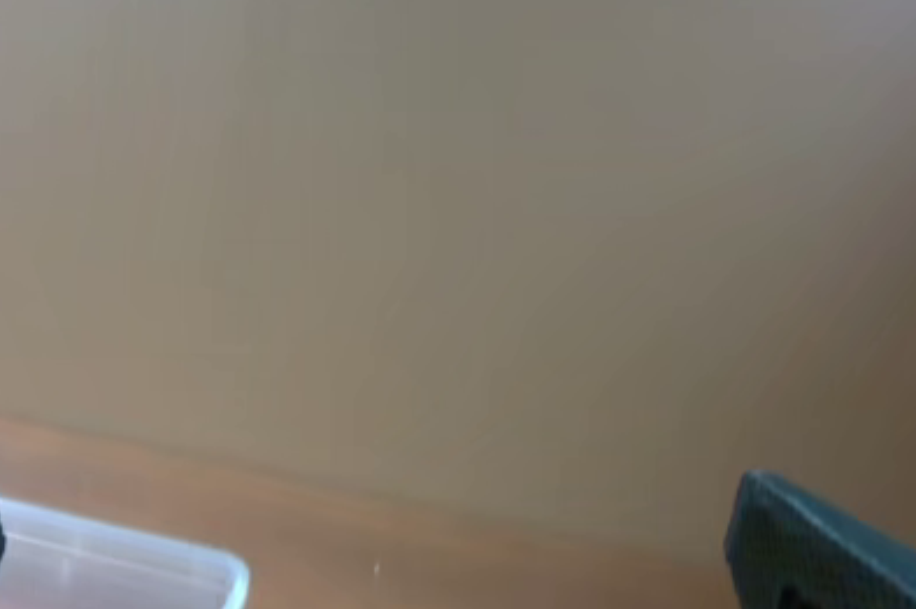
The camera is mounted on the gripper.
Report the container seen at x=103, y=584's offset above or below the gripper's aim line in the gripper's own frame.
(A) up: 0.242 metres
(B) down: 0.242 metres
(B) down: 0.242 metres
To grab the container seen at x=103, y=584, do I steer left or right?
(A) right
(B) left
(B) left
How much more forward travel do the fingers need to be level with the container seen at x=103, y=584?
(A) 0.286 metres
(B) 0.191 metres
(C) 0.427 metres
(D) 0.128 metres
(B) 0.191 metres
